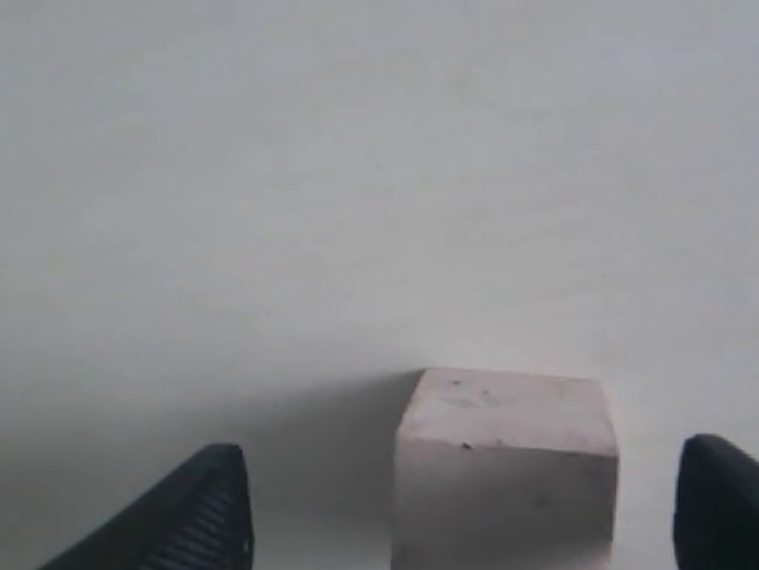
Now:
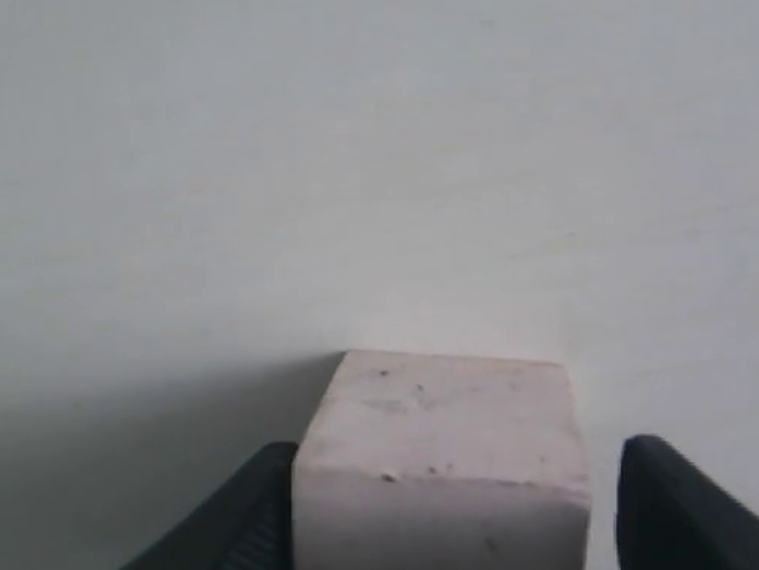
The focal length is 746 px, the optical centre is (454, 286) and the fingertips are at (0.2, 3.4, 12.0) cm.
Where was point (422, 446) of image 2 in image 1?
[490, 428]
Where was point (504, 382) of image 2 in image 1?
[552, 391]
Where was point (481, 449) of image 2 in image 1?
[536, 431]
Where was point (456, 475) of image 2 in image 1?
[518, 446]
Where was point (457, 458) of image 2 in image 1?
[518, 436]
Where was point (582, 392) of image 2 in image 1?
[615, 400]
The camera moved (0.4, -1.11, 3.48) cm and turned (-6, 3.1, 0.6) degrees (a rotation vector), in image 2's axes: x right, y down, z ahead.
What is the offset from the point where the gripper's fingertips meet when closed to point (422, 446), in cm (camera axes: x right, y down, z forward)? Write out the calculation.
Match in image 1: (490, 428)
Lens distortion: small
Corrected for the turn = (490, 428) rotated by (6, -3.1, -0.6) degrees = (450, 348)
Parallax in y = 348 - 446 = -98 px
Pixels from centre = 348 - 286 = 62 px
Depth = (focal length * move down - pixels from centre * move ahead) / parallax = (746 * (-1.11) - 62 * 3.48) / (-98) = (-828.06 - 215.76) / (-98) = -1043.82 / (-98) = 10.7 cm
Right of the camera = (x - centre x) * depth / focal length = (422 - 454) * 10.7 / 746 = -0.5 cm
Down from the camera = (y - centre y) * depth / focal length = (446 - 286) * 10.7 / 746 = 2.3 cm
Offset = (right, down, depth) - fingertips = (-0.5, 2.3, 10.7) - (0.2, 3.4, 12.0) = (-0.7, -1.1, -1.3) cm
If I closed now, would that point be between the fingertips? maybe
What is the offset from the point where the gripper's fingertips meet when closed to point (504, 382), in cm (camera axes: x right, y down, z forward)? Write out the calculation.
Match in image 1: (552, 391)
Lens distortion: small
Corrected for the turn = (552, 391) rotated by (6, -3.1, -0.6) degrees = (511, 311)
Parallax in y = 311 - 382 = -71 px
Pixels from centre = 311 - 286 = 25 px
Depth = (focal length * move down - pixels from centre * move ahead) / parallax = (746 * (-1.11) - 25 * 3.48) / (-71) = (-828.06 - 87) / (-71) = -915.06 / (-71) = 12.9 cm
Right of the camera = (x - centre x) * depth / focal length = (504 - 454) * 12.9 / 746 = 0.9 cm
Down from the camera = (y - centre y) * depth / focal length = (382 - 286) * 12.9 / 746 = 1.7 cm
Offset = (right, down, depth) - fingertips = (0.9, 1.7, 12.9) - (0.2, 3.4, 12.0) = (0.7, -1.7, 0.9) cm
If I closed now, would that point be between the fingertips? maybe
